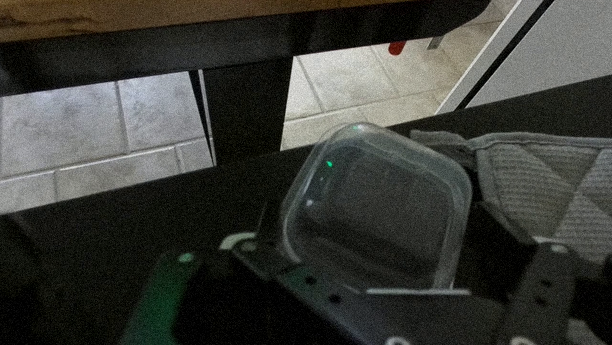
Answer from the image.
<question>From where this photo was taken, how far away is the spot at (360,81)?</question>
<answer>About 121.0 centimetres</answer>
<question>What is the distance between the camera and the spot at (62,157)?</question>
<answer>About 90.5 centimetres</answer>
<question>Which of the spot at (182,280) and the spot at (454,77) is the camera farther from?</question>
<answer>The spot at (454,77)</answer>
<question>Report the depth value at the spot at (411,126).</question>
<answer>About 22.0 centimetres</answer>
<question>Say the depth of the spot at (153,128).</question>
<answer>About 98.1 centimetres</answer>
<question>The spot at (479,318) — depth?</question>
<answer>About 8.7 centimetres</answer>
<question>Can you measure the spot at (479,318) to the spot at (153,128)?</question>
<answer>About 102.6 centimetres</answer>
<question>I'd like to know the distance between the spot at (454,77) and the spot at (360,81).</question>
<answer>About 36.5 centimetres</answer>
